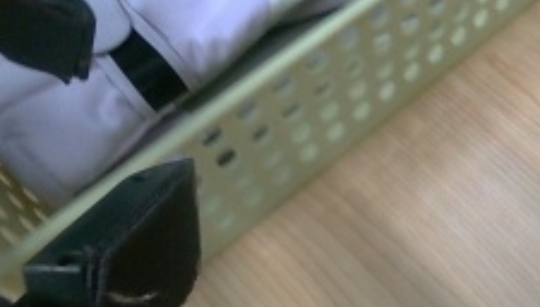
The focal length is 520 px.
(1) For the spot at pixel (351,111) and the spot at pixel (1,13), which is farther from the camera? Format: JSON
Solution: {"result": "spot at pixel (351,111)"}
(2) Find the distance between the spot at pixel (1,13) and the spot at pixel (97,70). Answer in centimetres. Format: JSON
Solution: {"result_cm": 8}
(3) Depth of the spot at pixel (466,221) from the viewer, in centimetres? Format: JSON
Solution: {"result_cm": 21}
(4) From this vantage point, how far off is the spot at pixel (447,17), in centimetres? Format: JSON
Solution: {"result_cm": 21}
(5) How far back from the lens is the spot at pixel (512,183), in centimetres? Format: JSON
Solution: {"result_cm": 21}
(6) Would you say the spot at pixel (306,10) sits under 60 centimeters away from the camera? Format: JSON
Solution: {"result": true}
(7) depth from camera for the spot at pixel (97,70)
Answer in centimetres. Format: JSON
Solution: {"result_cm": 22}
